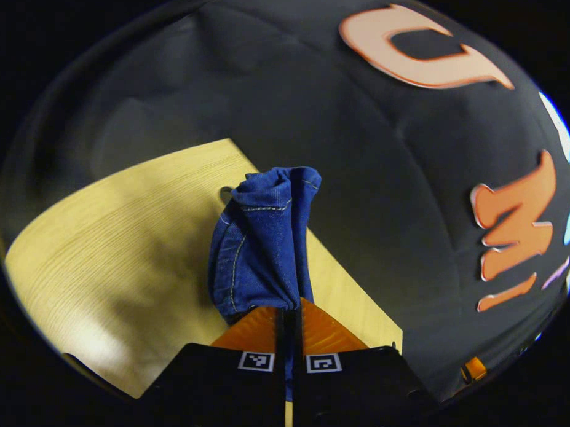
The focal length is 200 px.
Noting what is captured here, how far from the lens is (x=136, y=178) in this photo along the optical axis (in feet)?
0.869

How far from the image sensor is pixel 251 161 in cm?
48.5

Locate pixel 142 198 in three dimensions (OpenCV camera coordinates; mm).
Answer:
(-233, -29, 261)

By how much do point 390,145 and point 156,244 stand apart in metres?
0.439

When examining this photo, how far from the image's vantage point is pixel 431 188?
1.024 ft

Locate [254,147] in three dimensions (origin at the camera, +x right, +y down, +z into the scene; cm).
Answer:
(-7.0, -16.9, 41.9)

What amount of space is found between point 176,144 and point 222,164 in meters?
0.142

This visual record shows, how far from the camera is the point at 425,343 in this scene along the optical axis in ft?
2.076

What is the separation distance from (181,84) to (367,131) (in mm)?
392

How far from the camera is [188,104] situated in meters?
0.328

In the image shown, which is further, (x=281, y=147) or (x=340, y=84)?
(x=281, y=147)

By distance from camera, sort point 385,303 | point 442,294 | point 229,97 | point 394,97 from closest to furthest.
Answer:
point 394,97
point 229,97
point 442,294
point 385,303

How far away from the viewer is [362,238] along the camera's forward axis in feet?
1.501

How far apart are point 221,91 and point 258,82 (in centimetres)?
8.6

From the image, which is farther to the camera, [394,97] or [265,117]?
[265,117]

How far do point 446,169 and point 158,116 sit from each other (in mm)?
616

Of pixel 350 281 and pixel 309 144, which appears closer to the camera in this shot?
pixel 309 144

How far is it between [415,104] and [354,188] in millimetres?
236

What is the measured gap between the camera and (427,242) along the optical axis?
1.269 feet

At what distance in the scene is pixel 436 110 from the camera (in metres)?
0.220

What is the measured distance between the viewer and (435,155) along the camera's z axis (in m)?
0.271

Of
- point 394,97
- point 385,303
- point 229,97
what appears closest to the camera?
point 394,97

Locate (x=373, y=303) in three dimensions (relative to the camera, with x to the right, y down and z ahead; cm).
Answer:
(32.3, 37.6, 59.7)
